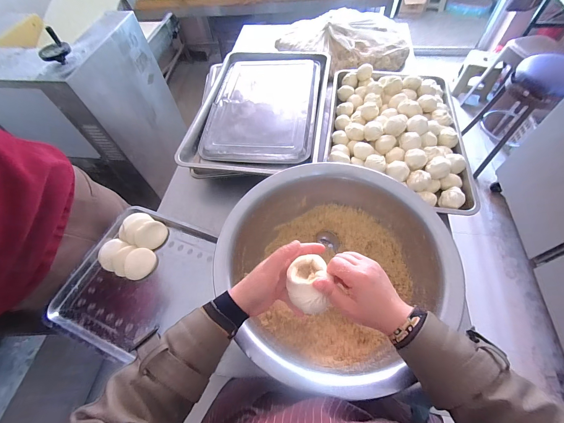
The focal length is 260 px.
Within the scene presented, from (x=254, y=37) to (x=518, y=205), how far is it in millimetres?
1631

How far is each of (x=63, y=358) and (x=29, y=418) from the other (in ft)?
0.571

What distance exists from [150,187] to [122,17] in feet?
2.462

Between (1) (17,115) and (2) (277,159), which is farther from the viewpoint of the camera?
(1) (17,115)

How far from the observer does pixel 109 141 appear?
44.17 inches

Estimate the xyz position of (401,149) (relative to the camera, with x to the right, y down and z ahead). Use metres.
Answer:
(0.333, -0.175, 0.732)

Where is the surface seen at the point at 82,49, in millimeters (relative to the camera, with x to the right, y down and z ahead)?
(-758, -617, 995)

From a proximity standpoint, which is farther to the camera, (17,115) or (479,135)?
(479,135)

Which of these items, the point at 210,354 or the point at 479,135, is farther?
the point at 479,135

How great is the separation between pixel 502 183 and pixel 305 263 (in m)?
1.684

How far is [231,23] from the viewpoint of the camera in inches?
71.58

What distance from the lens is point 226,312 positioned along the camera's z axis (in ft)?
1.141

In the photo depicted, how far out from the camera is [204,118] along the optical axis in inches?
33.55

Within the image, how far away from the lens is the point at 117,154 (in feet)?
3.864

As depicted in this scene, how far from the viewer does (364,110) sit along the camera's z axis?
0.826m

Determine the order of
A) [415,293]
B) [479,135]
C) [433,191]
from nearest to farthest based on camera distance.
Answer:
[415,293]
[433,191]
[479,135]

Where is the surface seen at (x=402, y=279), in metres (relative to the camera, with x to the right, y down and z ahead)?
(0.258, 0.146, 0.561)

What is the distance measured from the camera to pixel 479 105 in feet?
6.770

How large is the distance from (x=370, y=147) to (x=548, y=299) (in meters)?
1.227

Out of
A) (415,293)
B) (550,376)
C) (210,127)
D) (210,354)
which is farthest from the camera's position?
(550,376)

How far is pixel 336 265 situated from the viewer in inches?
13.41

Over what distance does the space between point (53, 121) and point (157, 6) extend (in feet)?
3.200

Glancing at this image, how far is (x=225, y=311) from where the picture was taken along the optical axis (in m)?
0.347
